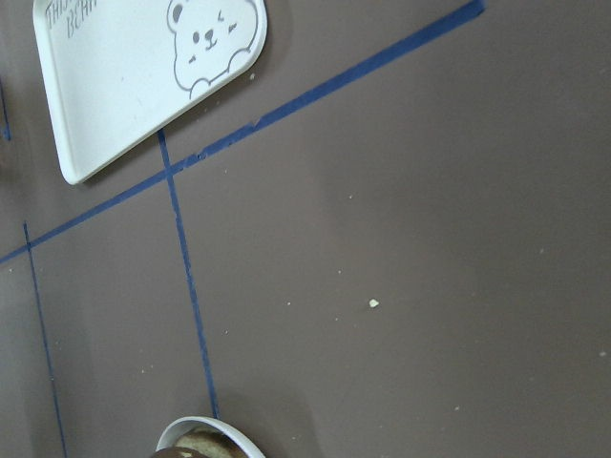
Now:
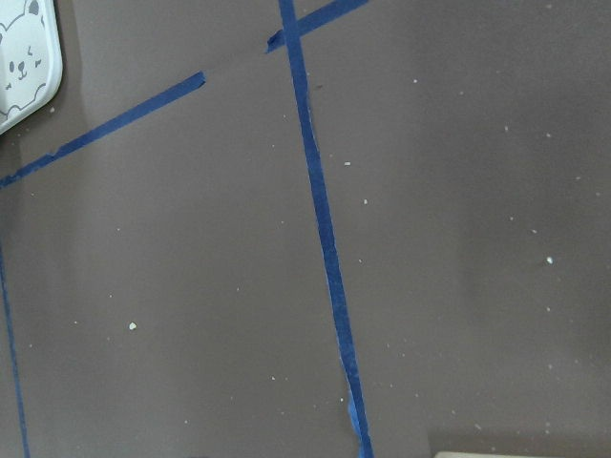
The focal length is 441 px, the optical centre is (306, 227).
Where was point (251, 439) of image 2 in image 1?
[564, 427]
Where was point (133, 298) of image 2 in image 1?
[372, 272]
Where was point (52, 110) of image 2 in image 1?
[251, 76]
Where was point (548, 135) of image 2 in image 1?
out of view
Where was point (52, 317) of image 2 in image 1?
[255, 299]
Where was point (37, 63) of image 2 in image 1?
[232, 28]
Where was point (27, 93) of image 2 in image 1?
[218, 63]
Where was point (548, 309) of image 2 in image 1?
out of view
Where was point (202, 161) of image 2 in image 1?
[482, 106]
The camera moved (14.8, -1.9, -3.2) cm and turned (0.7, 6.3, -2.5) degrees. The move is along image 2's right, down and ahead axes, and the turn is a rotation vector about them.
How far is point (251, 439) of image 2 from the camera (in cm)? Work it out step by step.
In image 1: (564, 427)
Lens distortion: small
With the camera's turn undone = (564, 427) rotated by (-0.7, -6.3, 2.5) degrees = (495, 432)
Parallax in x = 495 - 251 = 244 px
Pixels from centre = 495 - 306 = 189 px
Depth = (focal length * move right - pixels from centre * move ahead) / parallax = (441 * 14.8 - 189 * (-3.2)) / 244 = (6526.8 - (-604.8)) / 244 = 7131.6 / 244 = 29.2 cm
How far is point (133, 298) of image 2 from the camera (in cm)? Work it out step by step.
In image 1: (372, 272)
Lens distortion: small
With the camera's turn undone = (372, 272) rotated by (-0.7, -6.3, 2.5) degrees = (321, 279)
Parallax in x = 321 - 133 = 188 px
Pixels from centre = 321 - 306 = 15 px
Depth = (focal length * move right - pixels from centre * move ahead) / parallax = (441 * 14.8 - 15 * (-3.2)) / 188 = (6526.8 - (-48)) / 188 = 6574.8 / 188 = 35.0 cm
